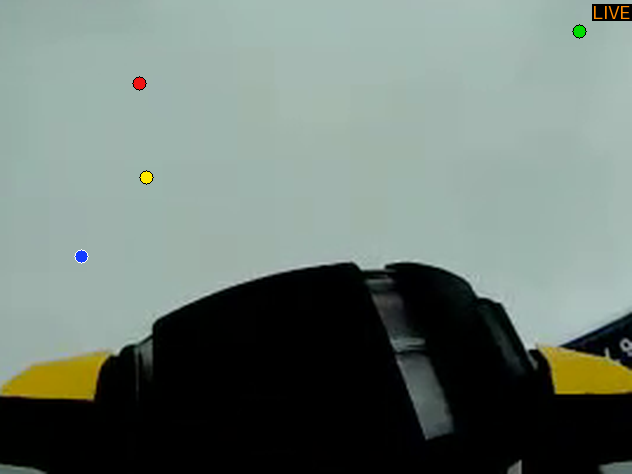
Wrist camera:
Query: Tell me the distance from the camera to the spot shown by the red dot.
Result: Roughly 0.250 meters
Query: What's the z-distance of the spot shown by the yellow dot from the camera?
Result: Roughly 0.209 meters
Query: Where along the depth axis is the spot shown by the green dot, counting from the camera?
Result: Roughly 0.355 meters
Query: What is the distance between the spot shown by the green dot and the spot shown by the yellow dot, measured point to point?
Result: Roughly 0.363 meters
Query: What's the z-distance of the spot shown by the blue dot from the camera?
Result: Roughly 0.180 meters
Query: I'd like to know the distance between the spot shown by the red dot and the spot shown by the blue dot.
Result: Roughly 0.116 meters
